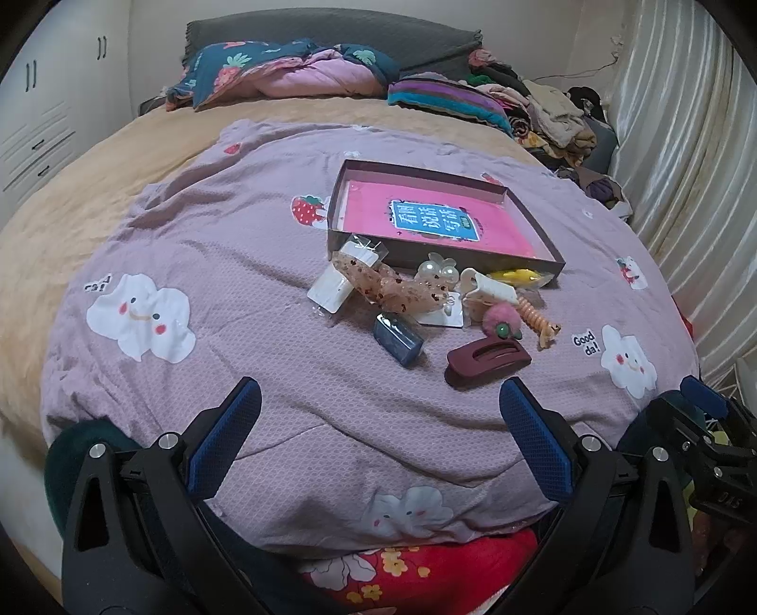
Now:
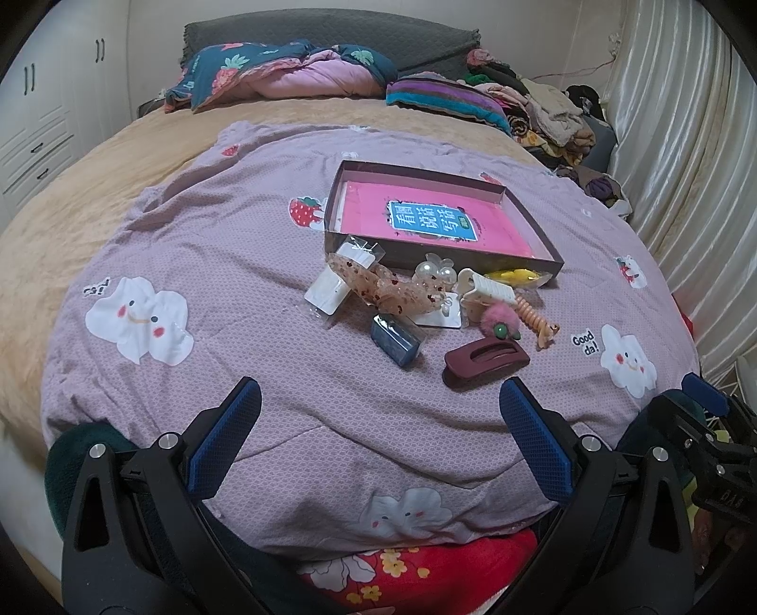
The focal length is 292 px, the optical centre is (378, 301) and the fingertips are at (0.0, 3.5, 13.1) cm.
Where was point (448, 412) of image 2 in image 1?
[451, 410]
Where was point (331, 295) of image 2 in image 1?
[335, 294]
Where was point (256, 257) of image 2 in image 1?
[257, 254]
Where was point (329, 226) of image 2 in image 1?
[332, 225]
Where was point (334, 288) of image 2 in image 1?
[337, 286]
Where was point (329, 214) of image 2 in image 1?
[331, 213]
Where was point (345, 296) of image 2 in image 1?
[348, 294]
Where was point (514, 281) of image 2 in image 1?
[516, 281]
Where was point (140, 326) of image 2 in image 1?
[141, 323]
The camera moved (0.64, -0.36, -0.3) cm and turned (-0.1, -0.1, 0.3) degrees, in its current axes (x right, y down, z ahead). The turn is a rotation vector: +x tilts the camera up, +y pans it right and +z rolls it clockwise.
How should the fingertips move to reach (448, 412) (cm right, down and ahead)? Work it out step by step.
In image 1: (451, 410)
Lens distortion: small
Corrected for the turn = (451, 410) rotated by (0.1, 0.1, -0.3) degrees = (452, 409)
Parallax in x = 452 - 448 = 4 px, too small to triangulate
Depth ≈ 21.7 cm
Right of the camera ≈ 5.6 cm
Down from the camera ≈ 8.9 cm
From the fingertips = (right, down, depth) - fingertips = (5.6, 8.9, 21.7) - (0.0, 3.5, 13.1) = (5.6, 5.4, 8.6) cm
If I closed now, would that point be between the fingertips? no
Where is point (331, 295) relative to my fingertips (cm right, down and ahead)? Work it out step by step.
In image 1: (335, 294)
Lens distortion: small
Corrected for the turn = (335, 294) rotated by (0.1, 0.1, -0.3) degrees = (335, 294)
Parallax in x = 335 - 331 = 4 px, too small to triangulate
Depth ≈ 27.0 cm
Right of the camera = (x - centre x) · depth / focal length = (331 - 378) · 27.0 / 292 = -4.3 cm
Down from the camera = (y - centre y) · depth / focal length = (295 - 301) · 27.0 / 292 = -0.6 cm
From the fingertips = (right, down, depth) - fingertips = (-4.3, -0.6, 27.0) - (0.0, 3.5, 13.1) = (-4.3, -4.1, 13.9) cm
If I closed now, would that point be between the fingertips? no
